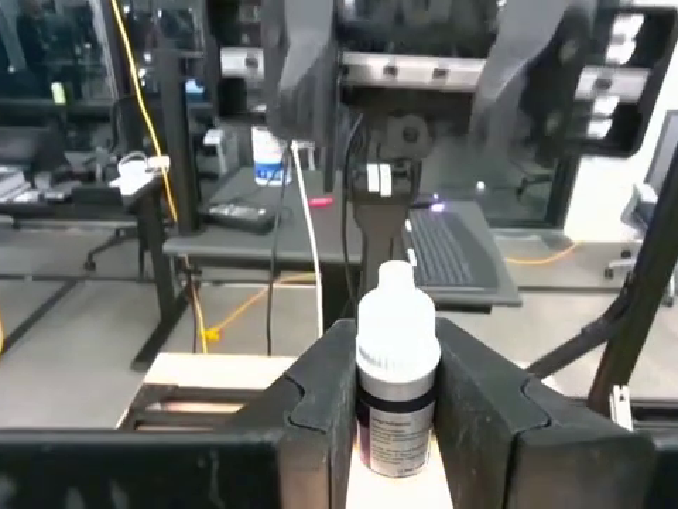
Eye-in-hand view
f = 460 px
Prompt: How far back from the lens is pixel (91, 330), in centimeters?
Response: Roughly 234.2 centimeters.

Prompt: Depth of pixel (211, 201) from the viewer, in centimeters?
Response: 114.2 centimeters, roughly.

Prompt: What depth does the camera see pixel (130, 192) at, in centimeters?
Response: Pixel (130, 192) sits about 179.4 centimeters away.

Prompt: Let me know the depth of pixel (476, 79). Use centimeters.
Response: Pixel (476, 79) sits about 21.1 centimeters away.

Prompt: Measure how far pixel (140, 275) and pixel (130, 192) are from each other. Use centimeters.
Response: The distance is about 114.7 centimeters.

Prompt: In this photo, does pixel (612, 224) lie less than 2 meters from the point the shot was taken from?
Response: No.

